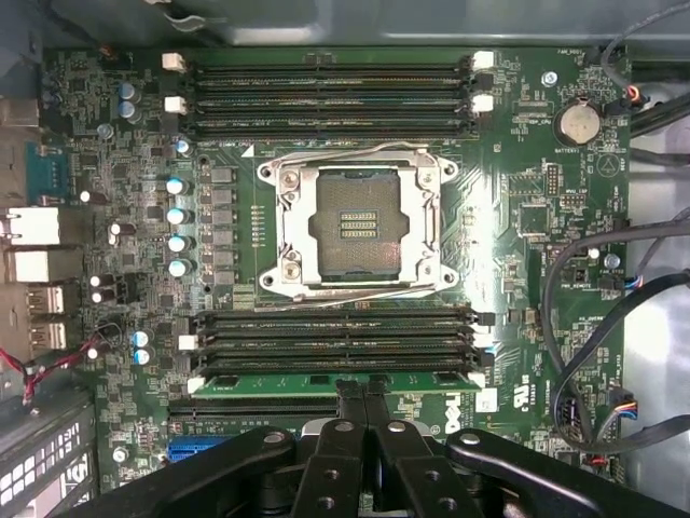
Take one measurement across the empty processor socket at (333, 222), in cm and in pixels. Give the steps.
Real size ≈ 8.4 cm
Opposite edges: (276, 225), (438, 218)
Size in pixels = √((438 − 276)² + (225 − 218)²) = 162 px
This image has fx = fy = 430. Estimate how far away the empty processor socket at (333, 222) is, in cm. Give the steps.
Depth = focal length × real size ÷ size in pixels = 430 × 8.4 ÷ 162 = 22.3 cm
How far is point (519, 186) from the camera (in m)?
0.22
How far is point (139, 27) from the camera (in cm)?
20.0
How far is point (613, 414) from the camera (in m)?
0.22
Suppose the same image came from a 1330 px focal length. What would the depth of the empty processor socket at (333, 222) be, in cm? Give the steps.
Depth = focal length × real size ÷ size in pixels = 1330 × 8.4 ÷ 162 = 69.0 cm
